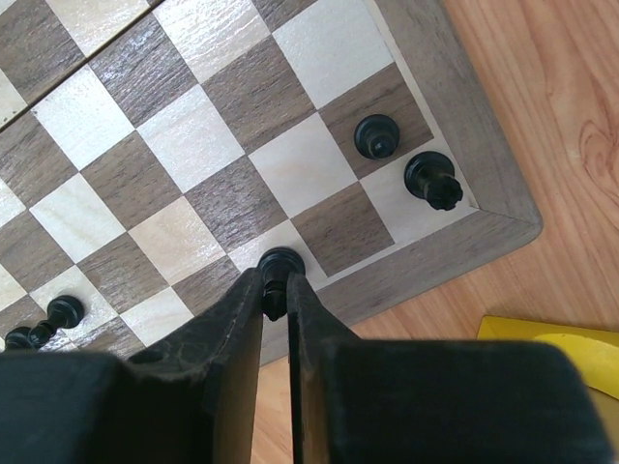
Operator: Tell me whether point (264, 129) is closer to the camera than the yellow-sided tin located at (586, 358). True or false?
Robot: true
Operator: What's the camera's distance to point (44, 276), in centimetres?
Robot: 17.8 cm
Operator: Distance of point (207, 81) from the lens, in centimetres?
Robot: 14.5 cm
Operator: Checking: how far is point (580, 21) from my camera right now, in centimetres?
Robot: 15.6 cm
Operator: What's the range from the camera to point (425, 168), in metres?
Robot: 0.144 m
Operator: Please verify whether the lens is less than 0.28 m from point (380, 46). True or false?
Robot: true
